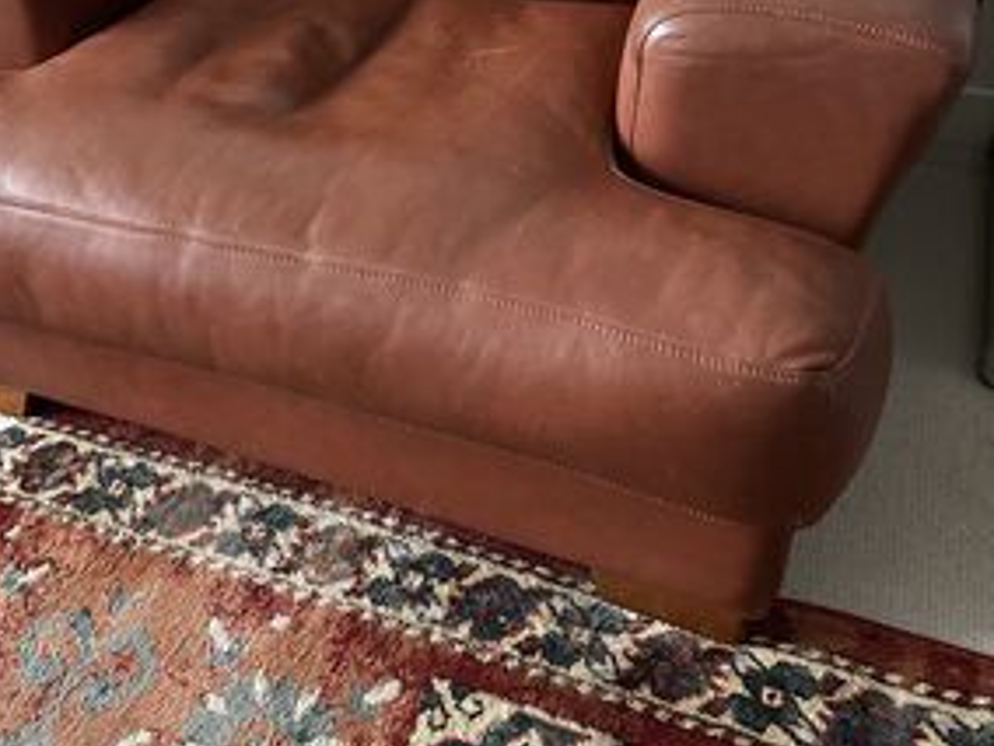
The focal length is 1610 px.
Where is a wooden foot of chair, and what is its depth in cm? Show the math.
Pixel: (673, 607)
Edges: (593, 579), (747, 628)
Size in the image = sqrt((747 - 593)^2 + (628 - 579)^2) = 162 px
Real size: about 13.3 cm
Distance from the camera = focal length * real size / size in the image = 1610 * 13.3 / 162 = 132.2 cm
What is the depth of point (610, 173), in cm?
124.7
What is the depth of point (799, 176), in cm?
118.8
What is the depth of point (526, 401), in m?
1.169
